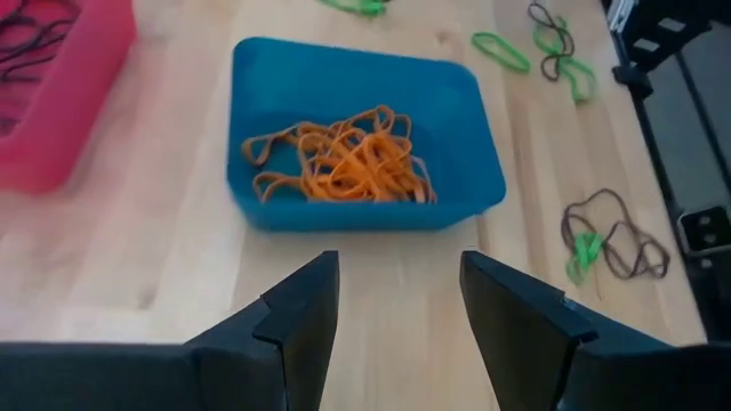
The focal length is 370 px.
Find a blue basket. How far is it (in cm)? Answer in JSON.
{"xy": [300, 81], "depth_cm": 28.8}
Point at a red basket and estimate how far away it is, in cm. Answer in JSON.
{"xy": [51, 106], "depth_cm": 21.0}
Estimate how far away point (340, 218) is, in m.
0.25
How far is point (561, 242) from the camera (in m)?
0.34
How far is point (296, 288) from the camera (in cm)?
8.0
